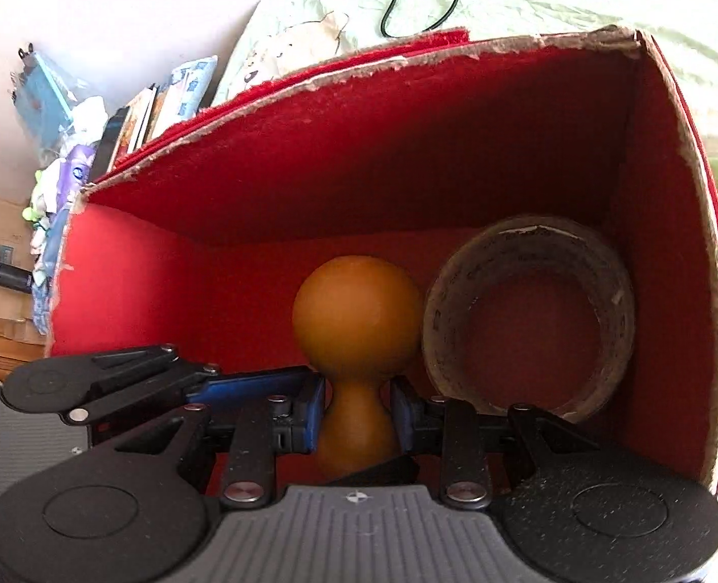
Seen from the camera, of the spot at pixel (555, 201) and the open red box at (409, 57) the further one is the spot at pixel (555, 201).
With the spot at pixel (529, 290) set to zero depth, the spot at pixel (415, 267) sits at 3 cm.
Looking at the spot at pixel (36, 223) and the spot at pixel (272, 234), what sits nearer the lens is the spot at pixel (272, 234).
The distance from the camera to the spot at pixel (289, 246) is 26 cm.
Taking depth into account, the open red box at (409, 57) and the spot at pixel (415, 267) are 13 cm apart.
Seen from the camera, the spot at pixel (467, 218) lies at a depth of 19 cm.
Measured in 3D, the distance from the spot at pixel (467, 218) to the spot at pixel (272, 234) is 13 cm.
